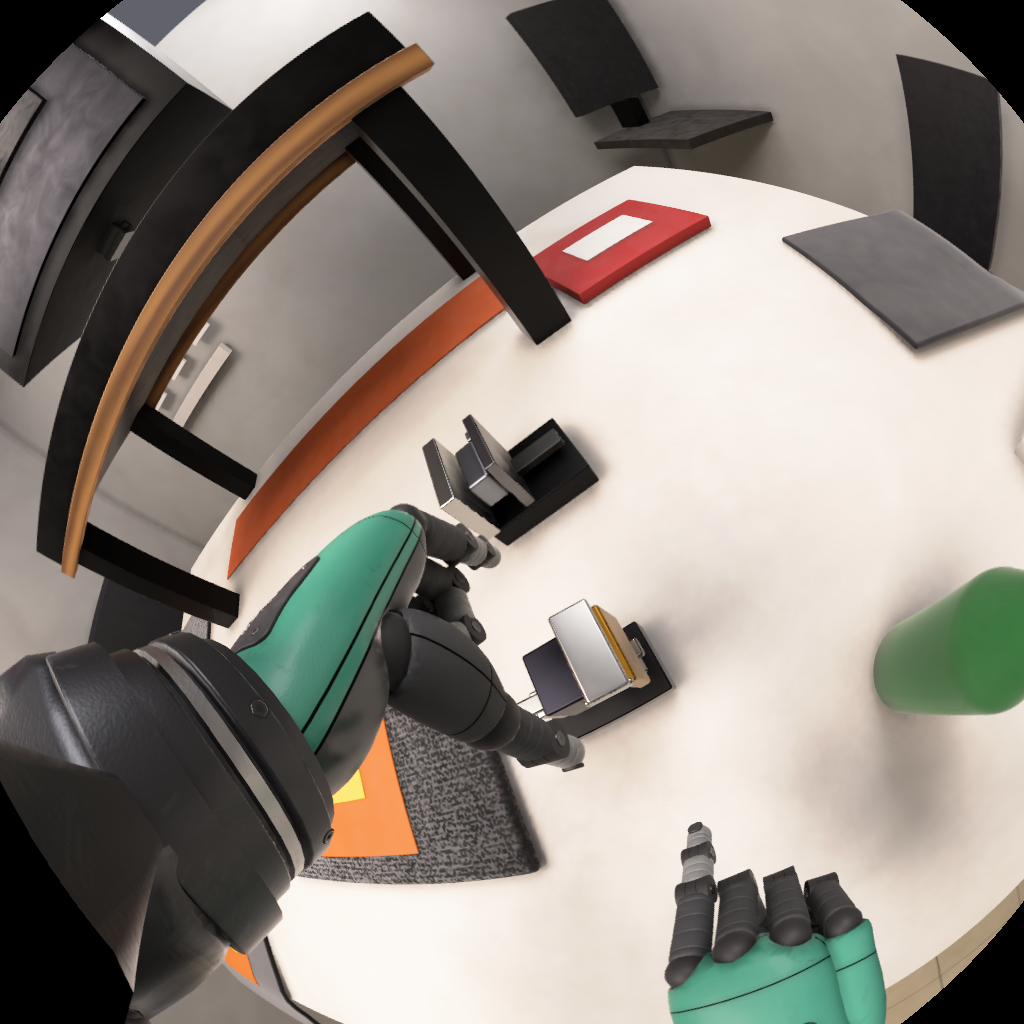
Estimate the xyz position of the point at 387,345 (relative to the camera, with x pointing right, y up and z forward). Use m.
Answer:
(-0.328, 0.439, 0.922)

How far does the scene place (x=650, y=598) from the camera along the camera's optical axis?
12.54 inches

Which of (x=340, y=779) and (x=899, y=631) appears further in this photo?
(x=899, y=631)

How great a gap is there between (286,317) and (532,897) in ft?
6.586

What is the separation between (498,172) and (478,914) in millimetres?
2161

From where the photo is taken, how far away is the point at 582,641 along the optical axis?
199 millimetres

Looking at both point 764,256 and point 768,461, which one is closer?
point 768,461

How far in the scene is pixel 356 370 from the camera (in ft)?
3.164

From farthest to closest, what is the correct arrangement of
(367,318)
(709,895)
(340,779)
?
(367,318)
(709,895)
(340,779)

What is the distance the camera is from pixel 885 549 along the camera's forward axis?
0.703 ft

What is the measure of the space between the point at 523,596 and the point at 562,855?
260mm

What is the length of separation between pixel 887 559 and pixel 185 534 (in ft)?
9.916

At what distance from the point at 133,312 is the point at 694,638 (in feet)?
2.398

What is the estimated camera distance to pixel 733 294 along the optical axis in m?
0.408

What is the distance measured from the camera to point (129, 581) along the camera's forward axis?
21.43 inches

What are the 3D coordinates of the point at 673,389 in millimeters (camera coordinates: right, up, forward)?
(183, 139, 399)

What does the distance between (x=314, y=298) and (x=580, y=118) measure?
1.509 meters

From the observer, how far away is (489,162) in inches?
47.49

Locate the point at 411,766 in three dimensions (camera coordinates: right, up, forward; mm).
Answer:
(-106, -269, 339)

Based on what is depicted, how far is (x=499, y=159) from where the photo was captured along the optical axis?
3.956ft

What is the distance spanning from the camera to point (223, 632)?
781 millimetres

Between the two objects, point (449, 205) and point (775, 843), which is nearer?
point (775, 843)

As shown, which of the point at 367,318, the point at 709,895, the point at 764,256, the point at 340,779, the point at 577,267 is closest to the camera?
the point at 340,779
